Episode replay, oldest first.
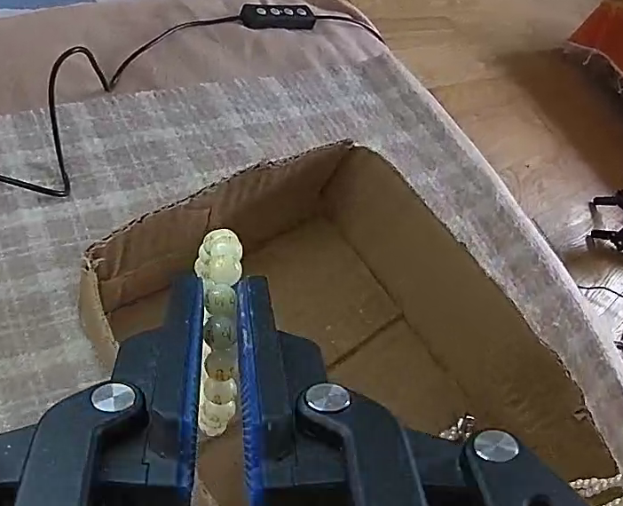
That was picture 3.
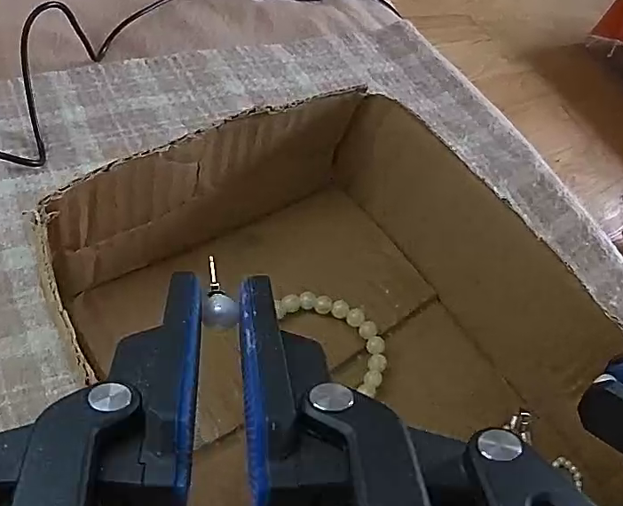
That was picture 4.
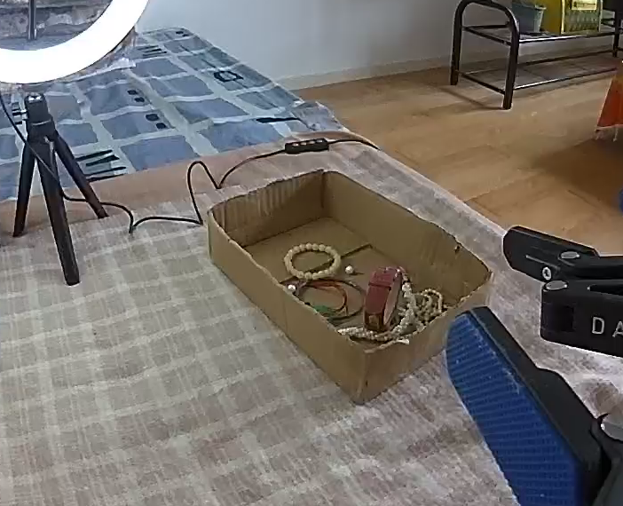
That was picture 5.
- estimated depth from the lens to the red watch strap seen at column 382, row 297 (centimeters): 46.4
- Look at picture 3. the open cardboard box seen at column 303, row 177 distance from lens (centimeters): 28.8
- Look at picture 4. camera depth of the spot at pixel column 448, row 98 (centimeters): 36.6
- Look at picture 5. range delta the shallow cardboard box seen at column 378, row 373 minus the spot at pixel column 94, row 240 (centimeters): -18.8
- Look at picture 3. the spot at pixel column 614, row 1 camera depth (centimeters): 125.8
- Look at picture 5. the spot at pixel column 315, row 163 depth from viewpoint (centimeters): 79.0
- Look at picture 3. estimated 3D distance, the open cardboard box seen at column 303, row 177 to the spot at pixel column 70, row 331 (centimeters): 14.3
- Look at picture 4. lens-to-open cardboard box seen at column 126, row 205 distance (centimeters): 19.1
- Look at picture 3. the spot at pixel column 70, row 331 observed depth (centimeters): 24.5
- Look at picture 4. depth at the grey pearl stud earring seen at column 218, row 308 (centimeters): 12.8
